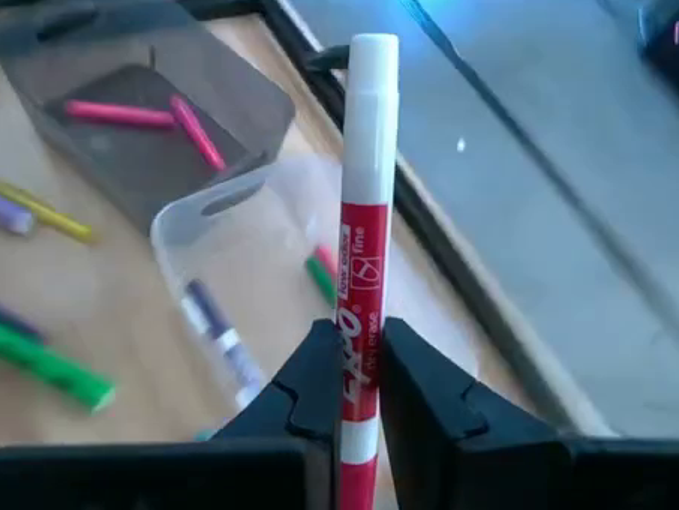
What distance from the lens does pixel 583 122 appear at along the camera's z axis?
200.6cm

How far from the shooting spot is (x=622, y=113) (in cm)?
210.7

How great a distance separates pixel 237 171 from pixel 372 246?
11.96 inches

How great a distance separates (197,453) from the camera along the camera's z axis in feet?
0.113

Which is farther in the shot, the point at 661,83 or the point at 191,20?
the point at 661,83

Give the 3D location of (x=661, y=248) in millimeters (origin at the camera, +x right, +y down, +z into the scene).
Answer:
(1144, -24, 1783)

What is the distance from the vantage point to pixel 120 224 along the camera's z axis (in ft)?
1.199

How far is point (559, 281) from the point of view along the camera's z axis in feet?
5.175

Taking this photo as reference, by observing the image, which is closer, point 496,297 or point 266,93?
point 266,93

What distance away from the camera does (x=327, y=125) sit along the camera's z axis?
45.8 centimetres

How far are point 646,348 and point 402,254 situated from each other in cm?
146.3

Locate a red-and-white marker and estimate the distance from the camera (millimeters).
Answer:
(363, 210), 88 millimeters

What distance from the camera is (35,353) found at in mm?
292

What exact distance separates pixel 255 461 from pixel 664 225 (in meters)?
2.174

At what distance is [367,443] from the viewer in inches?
3.99

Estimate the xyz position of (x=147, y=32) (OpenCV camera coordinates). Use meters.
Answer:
(-0.166, -0.192, 0.410)

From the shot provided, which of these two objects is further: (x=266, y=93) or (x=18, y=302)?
(x=266, y=93)

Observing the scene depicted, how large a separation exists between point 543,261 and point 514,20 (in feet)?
4.144

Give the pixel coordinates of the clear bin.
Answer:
(234, 270)
